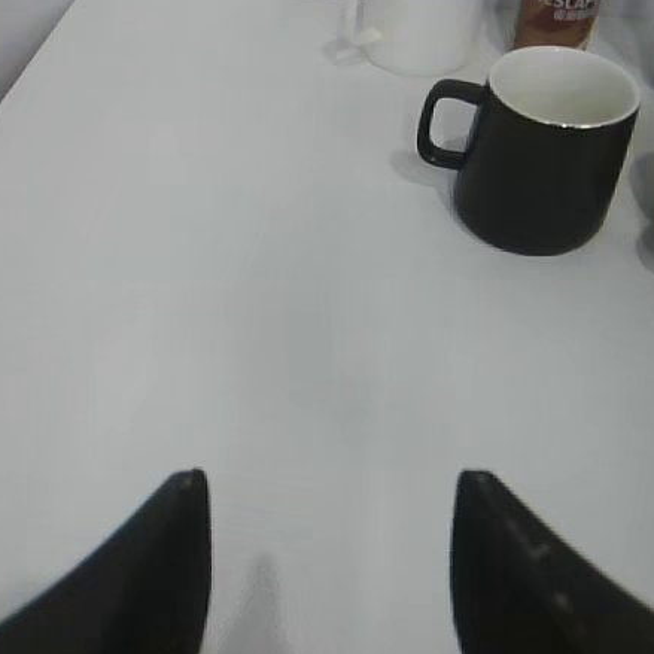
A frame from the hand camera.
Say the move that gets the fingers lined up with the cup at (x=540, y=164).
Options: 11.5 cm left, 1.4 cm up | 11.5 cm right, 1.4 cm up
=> 11.5 cm right, 1.4 cm up
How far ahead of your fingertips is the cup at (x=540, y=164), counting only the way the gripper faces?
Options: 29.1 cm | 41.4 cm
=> 29.1 cm
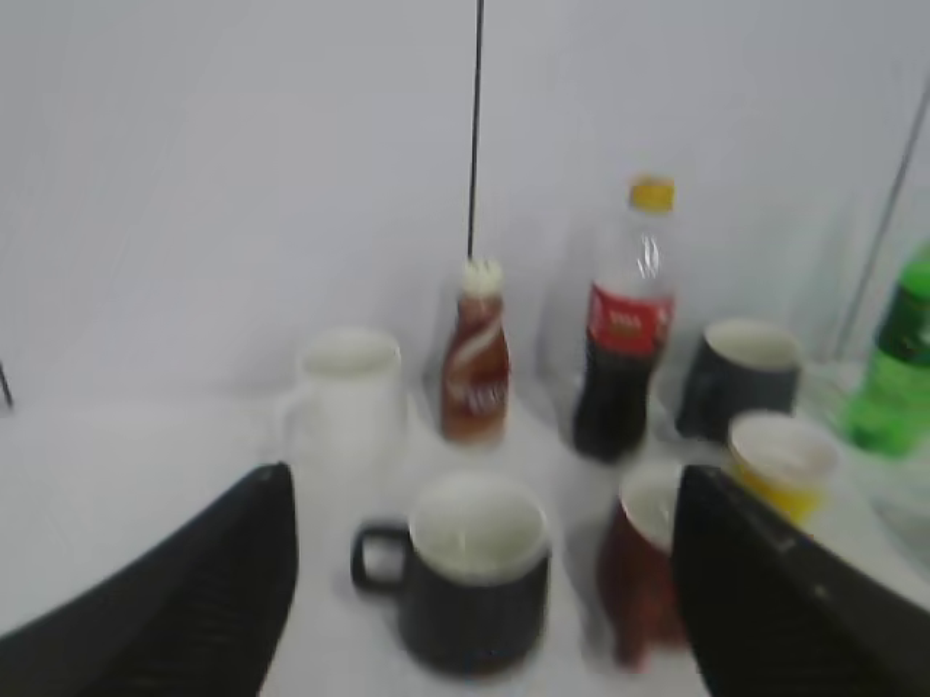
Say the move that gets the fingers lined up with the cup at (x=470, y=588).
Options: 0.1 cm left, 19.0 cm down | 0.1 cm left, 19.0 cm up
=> 0.1 cm left, 19.0 cm down
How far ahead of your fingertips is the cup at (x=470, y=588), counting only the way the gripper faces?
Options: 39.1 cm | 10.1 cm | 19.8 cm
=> 19.8 cm
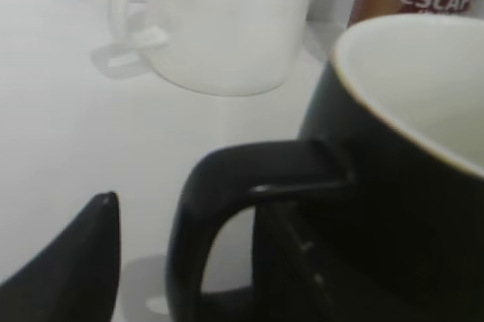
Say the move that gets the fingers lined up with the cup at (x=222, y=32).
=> 2.0 cm right, 1.7 cm up.
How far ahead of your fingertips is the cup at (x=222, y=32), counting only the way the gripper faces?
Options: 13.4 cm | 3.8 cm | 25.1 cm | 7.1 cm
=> 13.4 cm
